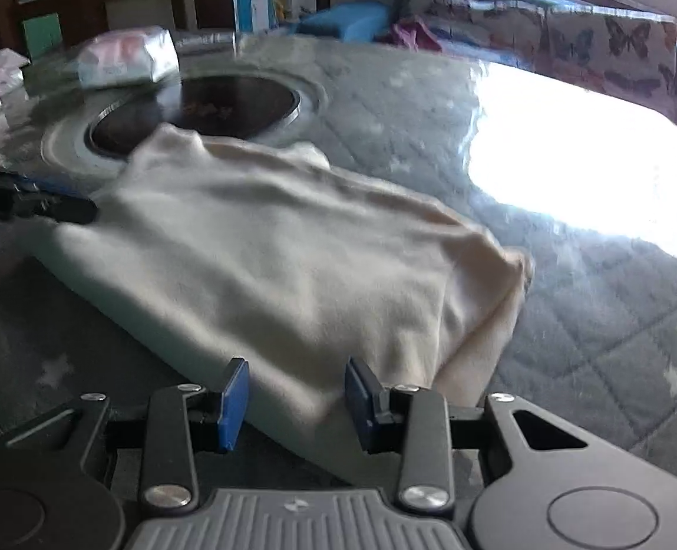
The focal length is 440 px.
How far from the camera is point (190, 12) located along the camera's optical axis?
2188mm

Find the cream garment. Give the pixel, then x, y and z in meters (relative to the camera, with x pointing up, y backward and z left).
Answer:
[296, 262], at (0.006, -0.215, 0.021)

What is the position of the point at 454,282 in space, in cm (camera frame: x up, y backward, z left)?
(-0.4, -21.2, -5.7)

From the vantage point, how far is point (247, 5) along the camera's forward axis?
113.39 inches

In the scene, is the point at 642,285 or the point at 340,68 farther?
the point at 340,68

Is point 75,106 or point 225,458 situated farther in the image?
point 75,106

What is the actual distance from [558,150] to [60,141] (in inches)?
20.33

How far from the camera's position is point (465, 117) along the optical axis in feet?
1.374

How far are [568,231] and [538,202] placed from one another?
3.6cm

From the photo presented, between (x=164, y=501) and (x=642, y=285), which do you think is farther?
(x=642, y=285)

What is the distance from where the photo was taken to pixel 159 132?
30.3 centimetres

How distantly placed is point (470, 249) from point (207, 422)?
0.172 meters

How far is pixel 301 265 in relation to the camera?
0.213 m

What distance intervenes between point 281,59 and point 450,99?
0.837 ft

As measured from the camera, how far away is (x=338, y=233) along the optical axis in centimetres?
23.5

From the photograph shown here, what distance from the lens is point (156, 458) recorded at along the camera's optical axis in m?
0.064

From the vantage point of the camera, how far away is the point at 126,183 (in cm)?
26.9

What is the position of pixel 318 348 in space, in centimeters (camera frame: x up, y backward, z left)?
(-3.0, -18.1, 0.8)
